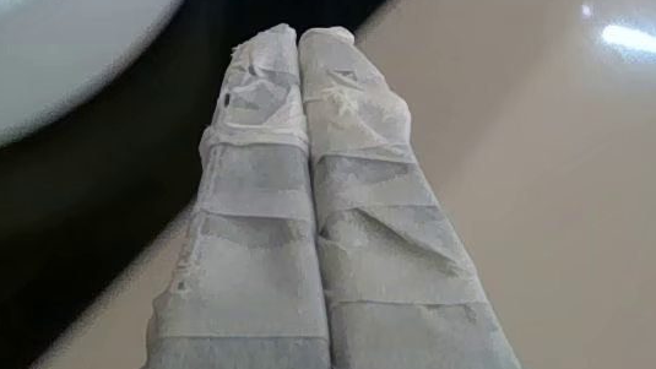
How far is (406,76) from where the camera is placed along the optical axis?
0.367 metres

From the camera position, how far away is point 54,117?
33.7 centimetres

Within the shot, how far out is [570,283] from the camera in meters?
0.341

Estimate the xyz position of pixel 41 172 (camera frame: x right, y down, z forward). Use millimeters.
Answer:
(-122, -5, 328)

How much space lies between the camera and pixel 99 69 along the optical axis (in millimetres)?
331

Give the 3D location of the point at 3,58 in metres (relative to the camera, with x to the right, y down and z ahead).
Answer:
(-0.119, -0.046, 0.276)

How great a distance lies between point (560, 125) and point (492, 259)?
76mm

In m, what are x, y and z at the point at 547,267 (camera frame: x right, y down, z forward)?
(0.088, 0.033, 0.342)

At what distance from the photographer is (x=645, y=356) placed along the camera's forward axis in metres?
0.333

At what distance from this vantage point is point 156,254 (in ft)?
1.056

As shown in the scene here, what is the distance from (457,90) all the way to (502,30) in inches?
1.72

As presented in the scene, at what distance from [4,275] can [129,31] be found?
0.113 meters

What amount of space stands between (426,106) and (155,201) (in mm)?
128

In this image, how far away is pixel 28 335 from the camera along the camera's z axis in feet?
0.994

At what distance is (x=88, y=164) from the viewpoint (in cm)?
33.2

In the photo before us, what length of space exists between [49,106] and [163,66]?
0.183ft

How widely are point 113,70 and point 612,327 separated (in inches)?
9.14

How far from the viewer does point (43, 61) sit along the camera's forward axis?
29.6cm
